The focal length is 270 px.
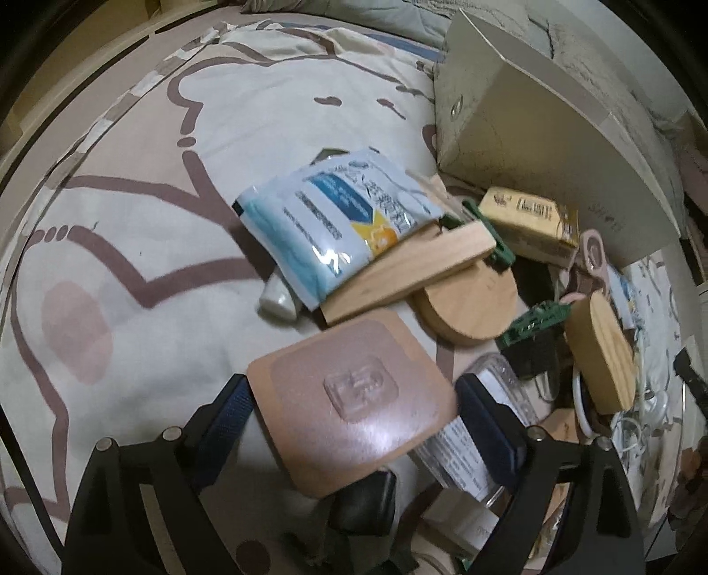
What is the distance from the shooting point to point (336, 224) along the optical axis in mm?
119

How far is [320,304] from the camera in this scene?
126 millimetres

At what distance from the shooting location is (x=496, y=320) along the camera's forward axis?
0.137 m

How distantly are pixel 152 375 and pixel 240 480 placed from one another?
2.48 inches

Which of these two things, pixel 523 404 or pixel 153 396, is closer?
pixel 153 396

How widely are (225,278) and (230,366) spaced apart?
43 millimetres

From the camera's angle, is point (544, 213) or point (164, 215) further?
point (544, 213)

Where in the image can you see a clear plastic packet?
(469,447)

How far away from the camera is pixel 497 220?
150mm

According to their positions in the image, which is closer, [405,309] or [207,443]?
[207,443]

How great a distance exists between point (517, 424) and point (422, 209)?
0.378 ft

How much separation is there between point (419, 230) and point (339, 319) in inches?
2.64

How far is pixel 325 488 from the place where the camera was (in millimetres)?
86

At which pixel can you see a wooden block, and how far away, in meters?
(412, 274), 0.126 meters

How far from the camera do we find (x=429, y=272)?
12.5 centimetres

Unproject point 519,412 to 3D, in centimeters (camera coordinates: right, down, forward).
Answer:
(10.2, 6.7, 13.2)

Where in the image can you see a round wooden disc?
[471,307]

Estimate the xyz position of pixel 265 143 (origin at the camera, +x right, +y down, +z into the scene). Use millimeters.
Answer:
(-60, -111, 159)

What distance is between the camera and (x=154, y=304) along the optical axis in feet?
0.356

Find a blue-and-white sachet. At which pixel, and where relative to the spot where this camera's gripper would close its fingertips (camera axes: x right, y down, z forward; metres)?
(336, 221), offset (-0.007, -0.072, -0.011)

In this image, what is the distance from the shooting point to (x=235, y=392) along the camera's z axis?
0.096m
